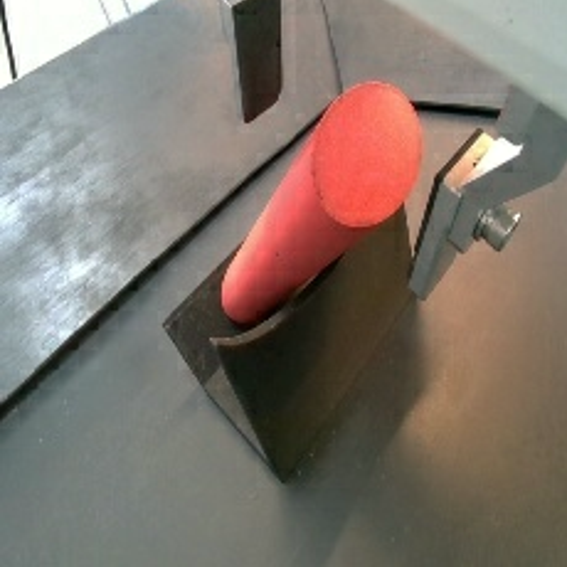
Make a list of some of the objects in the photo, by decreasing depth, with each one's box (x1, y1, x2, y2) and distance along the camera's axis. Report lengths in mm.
1. black holder block: [165, 210, 412, 481]; 176 mm
2. red cylinder: [222, 81, 422, 323]; 129 mm

